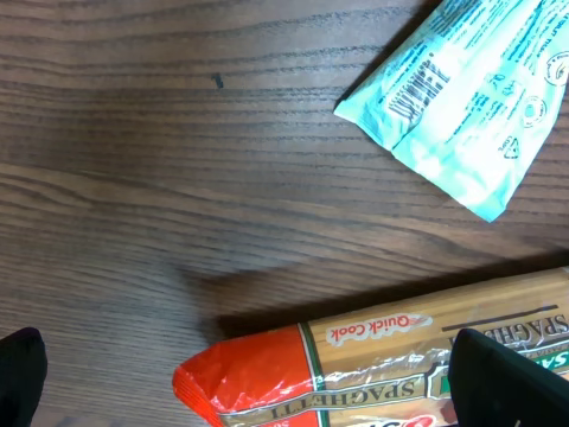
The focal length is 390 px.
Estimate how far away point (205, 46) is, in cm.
17.7
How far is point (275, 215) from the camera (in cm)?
20.3
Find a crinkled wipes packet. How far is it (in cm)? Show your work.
Position in the image: (456, 104)
Edges: (424, 21), (556, 113)
Size in pixels = √((556 - 424)² + (113 - 21)²) = 161 px
Actual size ≈ 6.7 cm
Depth = focal length × actual size / size in pixels = 390 × 6.7 / 161 = 16.2 cm
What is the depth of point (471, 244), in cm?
20.7
